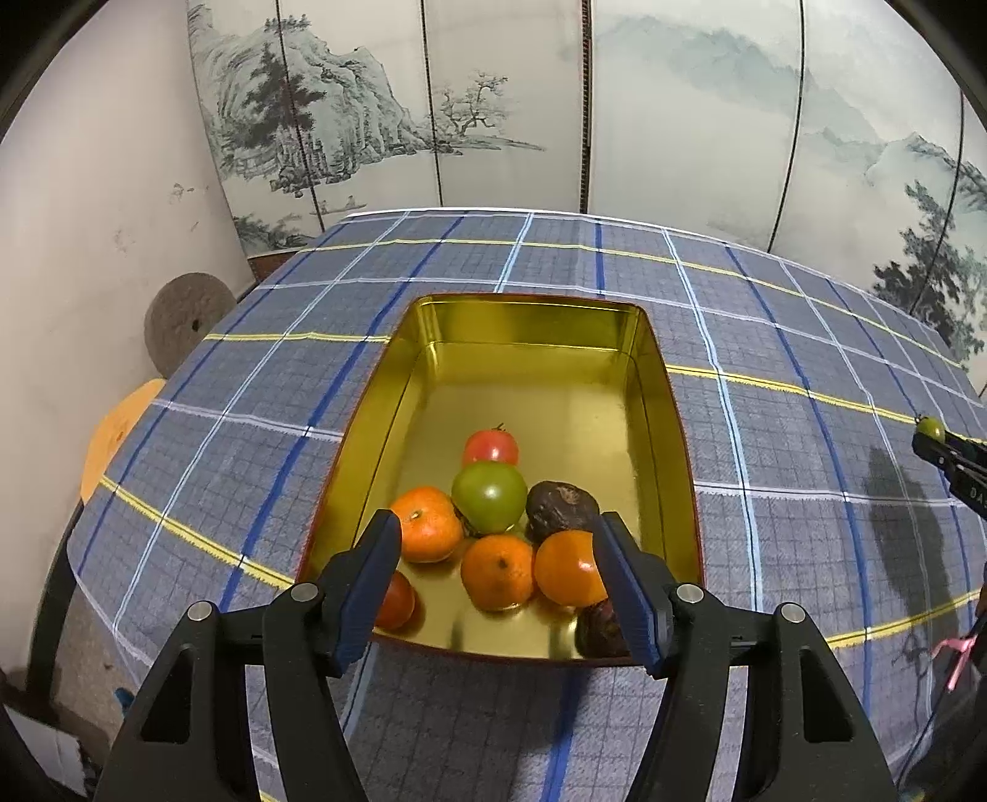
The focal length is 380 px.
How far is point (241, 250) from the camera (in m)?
1.33
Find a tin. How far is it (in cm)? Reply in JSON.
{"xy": [648, 346], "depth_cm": 24.4}
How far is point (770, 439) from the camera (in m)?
0.23
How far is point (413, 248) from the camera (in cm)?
45.5
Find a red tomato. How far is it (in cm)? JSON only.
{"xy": [491, 446], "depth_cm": 20.7}
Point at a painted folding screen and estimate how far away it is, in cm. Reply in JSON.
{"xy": [432, 111], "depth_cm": 82.5}
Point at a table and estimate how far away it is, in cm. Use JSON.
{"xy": [772, 506], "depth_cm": 19.8}
